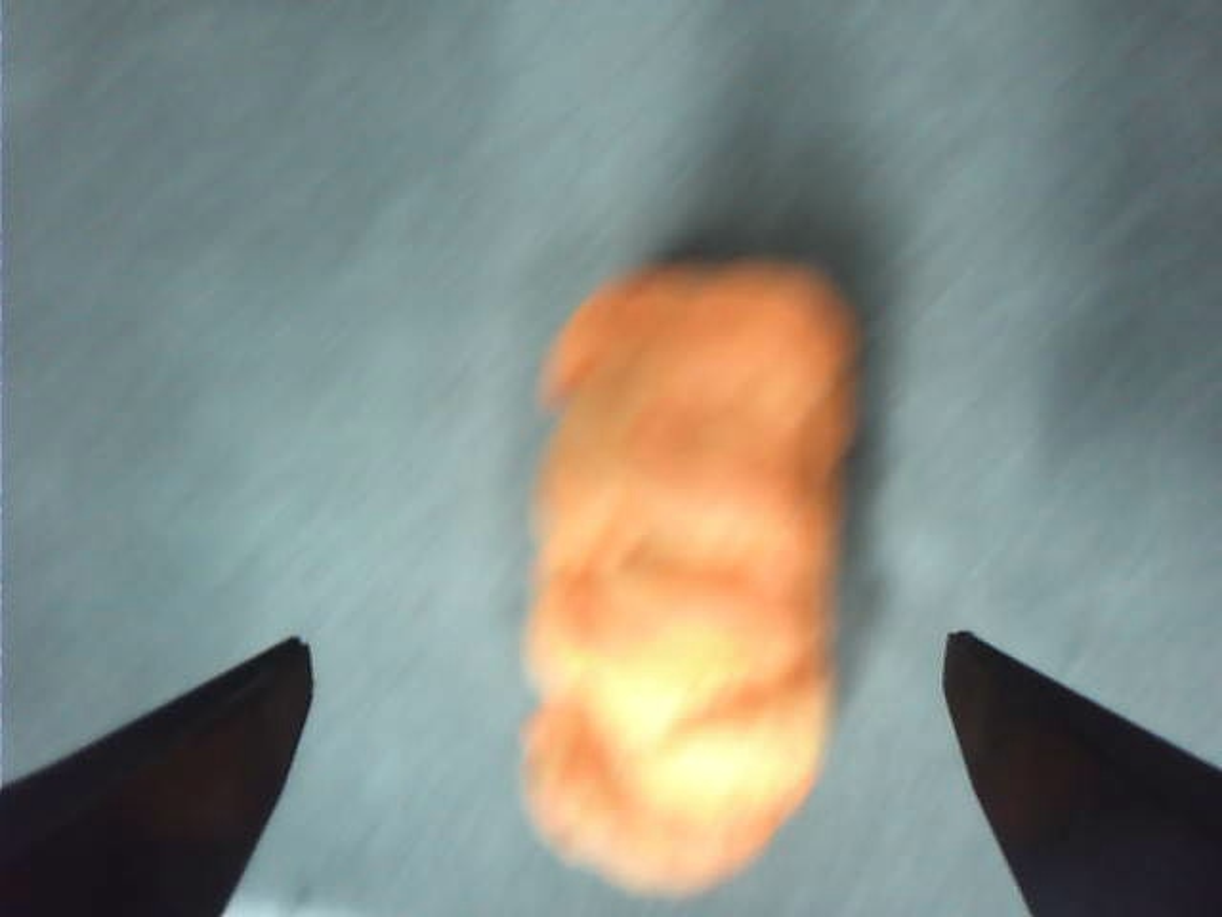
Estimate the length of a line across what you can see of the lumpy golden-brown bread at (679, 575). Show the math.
Actual size ≈ 5.3 cm
Edges: (538, 567), (831, 584)
Size in pixels = √((831 - 538)² + (584 - 567)²) = 293 px
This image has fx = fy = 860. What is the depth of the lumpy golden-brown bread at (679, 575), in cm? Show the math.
Distance from the camera = focal length × actual size / size in pixels = 860 × 5.3 / 293 = 15.6 cm
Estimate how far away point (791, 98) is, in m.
0.168
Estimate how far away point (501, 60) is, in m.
0.185
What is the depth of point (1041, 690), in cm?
10.1
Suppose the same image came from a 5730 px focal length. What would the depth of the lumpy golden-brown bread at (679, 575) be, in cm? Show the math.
Distance from the camera = focal length × actual size / size in pixels = 5730 × 5.3 / 293 = 103.6 cm
